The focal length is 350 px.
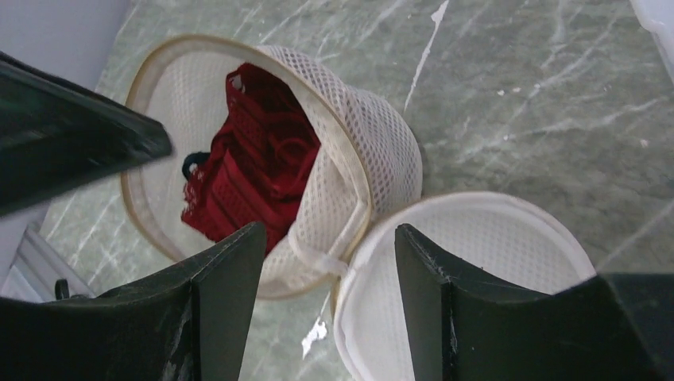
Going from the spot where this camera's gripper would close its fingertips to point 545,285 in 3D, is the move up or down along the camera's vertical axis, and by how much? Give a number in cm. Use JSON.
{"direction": "down", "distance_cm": 3.9}

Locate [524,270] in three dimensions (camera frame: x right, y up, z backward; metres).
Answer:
(0.110, -0.049, -0.207)

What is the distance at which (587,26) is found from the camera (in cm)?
23.8

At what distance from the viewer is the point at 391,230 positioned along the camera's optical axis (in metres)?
0.206

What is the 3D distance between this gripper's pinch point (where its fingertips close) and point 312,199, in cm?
4.8

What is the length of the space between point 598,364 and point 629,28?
0.281 m

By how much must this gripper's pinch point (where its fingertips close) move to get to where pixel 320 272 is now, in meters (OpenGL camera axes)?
(-0.008, -0.031, -0.057)

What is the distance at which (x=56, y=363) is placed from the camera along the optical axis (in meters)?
0.046

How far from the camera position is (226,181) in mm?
230

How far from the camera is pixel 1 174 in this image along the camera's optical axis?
12.5 centimetres

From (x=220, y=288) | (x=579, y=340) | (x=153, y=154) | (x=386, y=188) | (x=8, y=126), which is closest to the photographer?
(x=579, y=340)

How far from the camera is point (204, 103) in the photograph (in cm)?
24.5

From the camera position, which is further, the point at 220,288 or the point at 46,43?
the point at 46,43

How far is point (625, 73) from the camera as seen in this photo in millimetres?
224

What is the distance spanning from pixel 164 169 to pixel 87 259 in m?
0.336

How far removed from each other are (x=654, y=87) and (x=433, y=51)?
0.150m

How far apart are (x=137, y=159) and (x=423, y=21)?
0.254 metres

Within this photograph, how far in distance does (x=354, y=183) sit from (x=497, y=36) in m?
0.175

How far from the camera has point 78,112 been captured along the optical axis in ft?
0.442

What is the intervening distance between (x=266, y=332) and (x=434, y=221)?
20.0 cm

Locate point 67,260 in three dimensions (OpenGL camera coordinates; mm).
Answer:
(-394, -103, -486)

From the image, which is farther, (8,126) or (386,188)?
(386,188)

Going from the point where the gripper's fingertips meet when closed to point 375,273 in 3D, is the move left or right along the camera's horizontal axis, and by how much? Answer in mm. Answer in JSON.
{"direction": "right", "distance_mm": 26}

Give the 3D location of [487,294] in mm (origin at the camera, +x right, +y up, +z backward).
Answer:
(30, -22, -70)

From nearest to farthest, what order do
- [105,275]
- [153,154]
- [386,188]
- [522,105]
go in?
[153,154] < [386,188] < [522,105] < [105,275]

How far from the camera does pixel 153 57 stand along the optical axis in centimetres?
21.1

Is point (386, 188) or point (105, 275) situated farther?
point (105, 275)
